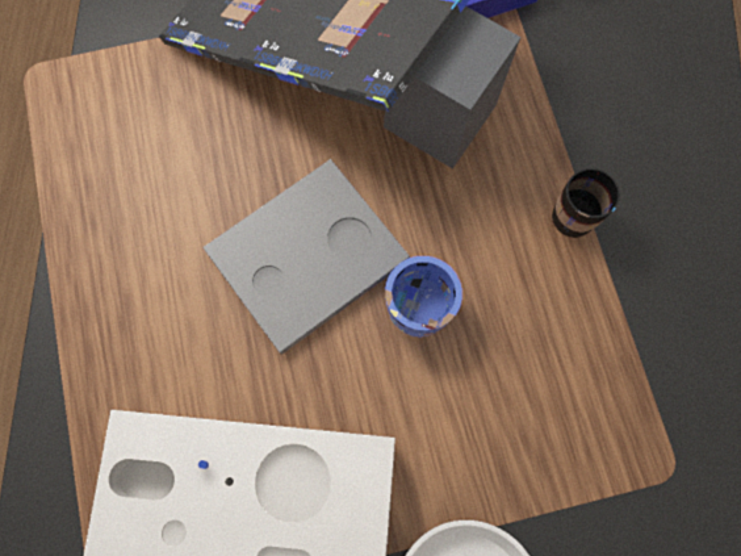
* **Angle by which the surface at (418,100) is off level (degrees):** 90°
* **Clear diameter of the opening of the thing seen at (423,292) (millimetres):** 46 mm
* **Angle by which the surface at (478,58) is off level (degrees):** 0°
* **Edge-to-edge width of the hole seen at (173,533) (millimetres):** 17 mm
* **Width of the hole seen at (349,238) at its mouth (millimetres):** 34 mm
